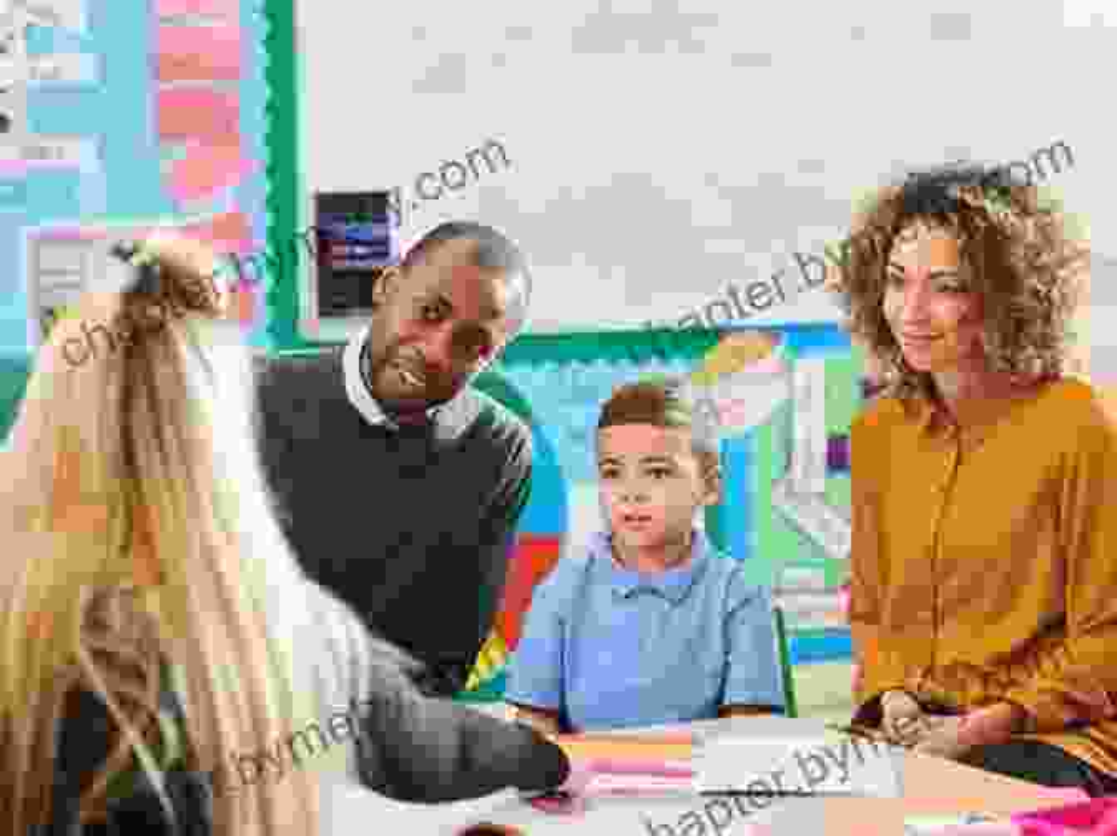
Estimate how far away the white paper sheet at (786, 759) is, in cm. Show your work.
Edges: (694, 762), (903, 764)
Physical span ~ 26.1 cm
Apparent span = sqrt((903 - 694)**2 + (764 - 762)**2) = 209 px
Focal length ~ 1760 px
Depth = focal length * physical span / apparent span = 1760 * 26.1 / 209 = 219.8 cm
